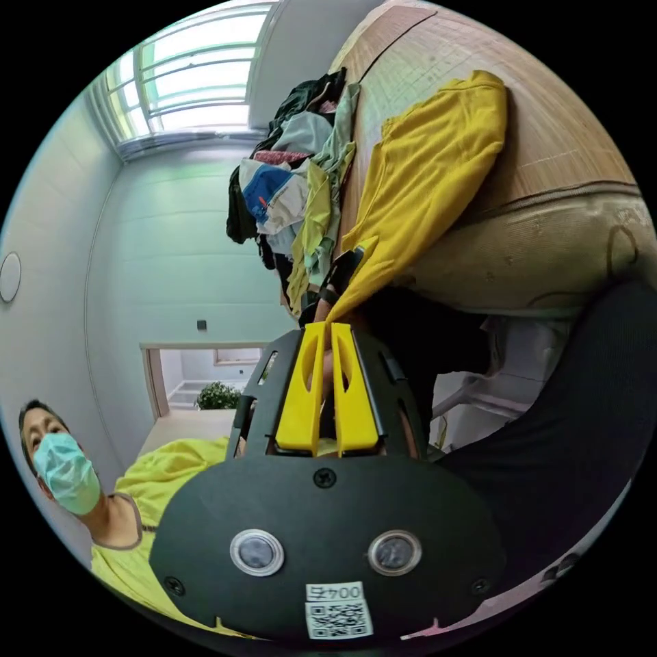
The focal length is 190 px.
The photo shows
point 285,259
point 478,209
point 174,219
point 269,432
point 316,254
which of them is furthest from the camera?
point 174,219

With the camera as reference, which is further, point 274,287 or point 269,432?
point 274,287

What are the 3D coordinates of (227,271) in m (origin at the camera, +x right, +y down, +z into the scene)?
(-1.234, -0.737, 2.066)

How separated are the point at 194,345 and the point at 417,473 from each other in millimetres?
2539

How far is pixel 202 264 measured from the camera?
193.6 cm

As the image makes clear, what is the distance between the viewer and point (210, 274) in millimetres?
1986

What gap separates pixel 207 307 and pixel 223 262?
58.2 centimetres

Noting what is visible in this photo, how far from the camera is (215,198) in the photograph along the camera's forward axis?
1885 millimetres

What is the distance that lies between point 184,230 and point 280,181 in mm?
2049

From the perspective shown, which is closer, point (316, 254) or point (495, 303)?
point (495, 303)

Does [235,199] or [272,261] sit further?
[272,261]

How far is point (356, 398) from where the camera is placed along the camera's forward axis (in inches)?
2.87

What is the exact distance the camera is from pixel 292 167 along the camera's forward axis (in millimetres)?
635

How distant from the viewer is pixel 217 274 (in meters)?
2.021

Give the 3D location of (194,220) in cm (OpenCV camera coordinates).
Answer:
(-170.5, -141.1, 182.3)

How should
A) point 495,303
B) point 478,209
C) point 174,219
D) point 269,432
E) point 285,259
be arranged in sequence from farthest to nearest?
point 174,219 → point 285,259 → point 495,303 → point 478,209 → point 269,432

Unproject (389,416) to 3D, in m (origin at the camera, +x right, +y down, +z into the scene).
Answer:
(0.023, 0.032, 0.067)

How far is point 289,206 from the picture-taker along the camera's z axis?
0.750 m

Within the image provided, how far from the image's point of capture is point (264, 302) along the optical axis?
2.273 metres

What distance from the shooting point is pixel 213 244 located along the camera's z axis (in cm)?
195.9

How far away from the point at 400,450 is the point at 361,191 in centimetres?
59.2

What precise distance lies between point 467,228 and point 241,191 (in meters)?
1.032

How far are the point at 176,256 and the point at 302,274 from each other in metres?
2.048
